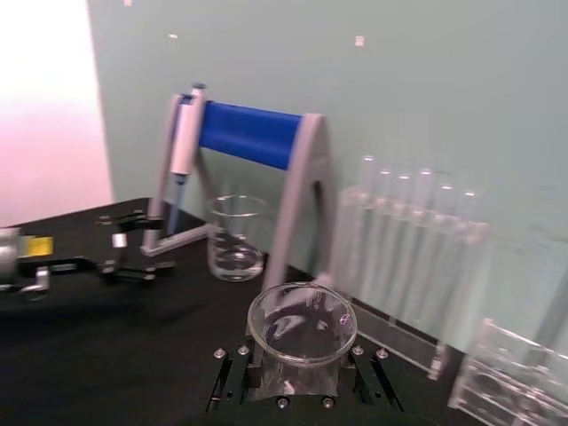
distance the surface at (x=269, y=173) to the surface at (x=398, y=81) (meters): 0.268
the surface at (x=398, y=81) camera range (meters): 0.413
depth of the surface at (x=180, y=110) (meters): 0.518
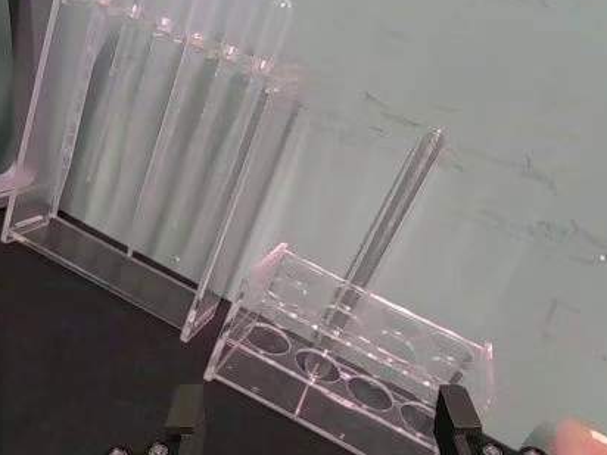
distance the surface at (x=33, y=58) to the surface at (x=296, y=19) (meters): 0.189
the surface at (x=317, y=162) camera range (meters): 0.400
depth of the surface at (x=426, y=402) (meters): 0.400
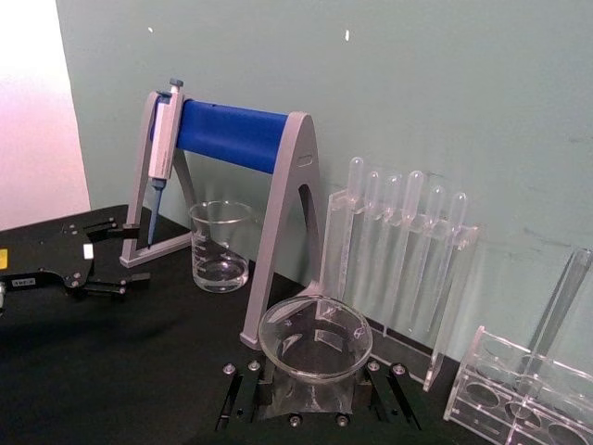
distance the surface at (x=209, y=182) to the surface at (x=241, y=349) (meters): 0.343
the surface at (x=258, y=115) camera range (meters): 0.427
depth of the surface at (x=241, y=349) (meters): 0.438
